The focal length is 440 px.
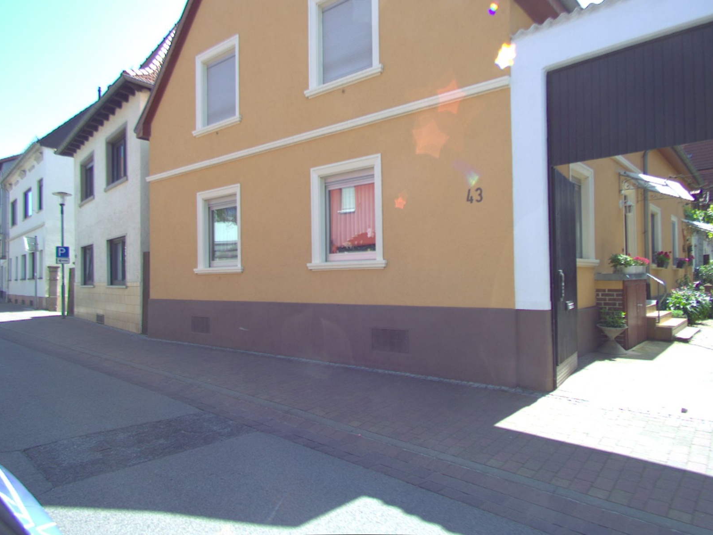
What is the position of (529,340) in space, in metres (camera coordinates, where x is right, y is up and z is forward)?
(2.20, -0.90, 5.62)

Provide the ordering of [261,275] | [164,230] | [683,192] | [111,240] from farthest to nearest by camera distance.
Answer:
[683,192] → [111,240] → [164,230] → [261,275]

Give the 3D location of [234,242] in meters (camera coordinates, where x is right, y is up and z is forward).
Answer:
(-2.78, 0.56, 10.19)

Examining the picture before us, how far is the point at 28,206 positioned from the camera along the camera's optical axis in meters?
26.7

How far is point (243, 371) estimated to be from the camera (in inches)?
350

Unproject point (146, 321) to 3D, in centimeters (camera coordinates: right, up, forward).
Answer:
(-540, -136, 1152)

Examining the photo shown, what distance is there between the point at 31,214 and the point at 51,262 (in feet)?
19.7

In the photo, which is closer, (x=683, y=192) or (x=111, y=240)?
(x=111, y=240)

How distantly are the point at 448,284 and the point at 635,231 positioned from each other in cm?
722

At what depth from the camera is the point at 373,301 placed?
704cm

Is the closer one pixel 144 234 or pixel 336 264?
pixel 336 264

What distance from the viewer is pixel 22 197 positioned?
28.2 metres

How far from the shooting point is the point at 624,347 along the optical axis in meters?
7.91

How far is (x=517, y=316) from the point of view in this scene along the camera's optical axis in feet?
18.8

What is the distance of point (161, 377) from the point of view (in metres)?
10.3

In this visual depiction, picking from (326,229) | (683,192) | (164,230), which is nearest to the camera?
(326,229)

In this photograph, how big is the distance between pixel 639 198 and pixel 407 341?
319 inches

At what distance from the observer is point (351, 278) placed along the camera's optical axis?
7867 millimetres

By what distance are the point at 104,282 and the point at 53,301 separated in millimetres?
10744

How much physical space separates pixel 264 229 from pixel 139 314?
18.0 ft

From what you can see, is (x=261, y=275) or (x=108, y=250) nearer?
(x=261, y=275)

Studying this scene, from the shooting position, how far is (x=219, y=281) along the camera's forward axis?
10416 millimetres

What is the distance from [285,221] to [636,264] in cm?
858
